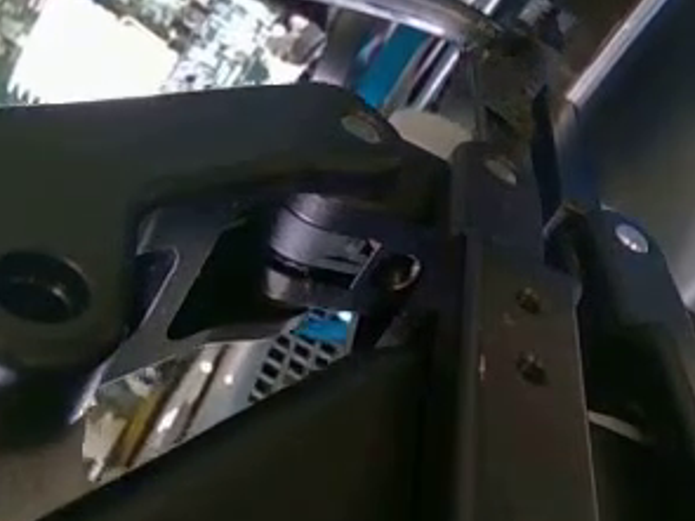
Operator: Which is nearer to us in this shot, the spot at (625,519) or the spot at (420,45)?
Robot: The spot at (625,519) is nearer.
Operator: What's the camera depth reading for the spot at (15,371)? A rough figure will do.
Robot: The depth is 7 centimeters.
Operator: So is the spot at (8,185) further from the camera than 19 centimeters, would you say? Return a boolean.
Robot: False
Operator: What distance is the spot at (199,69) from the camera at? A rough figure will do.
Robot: 32 centimeters from the camera.
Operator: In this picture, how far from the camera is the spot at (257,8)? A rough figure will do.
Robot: About 31 centimeters.
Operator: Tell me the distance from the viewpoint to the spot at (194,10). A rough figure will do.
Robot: The depth is 31 centimeters.
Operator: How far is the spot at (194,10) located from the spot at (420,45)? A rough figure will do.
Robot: My estimate is 12 centimeters.
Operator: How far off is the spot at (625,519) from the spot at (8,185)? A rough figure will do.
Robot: approx 6 centimeters
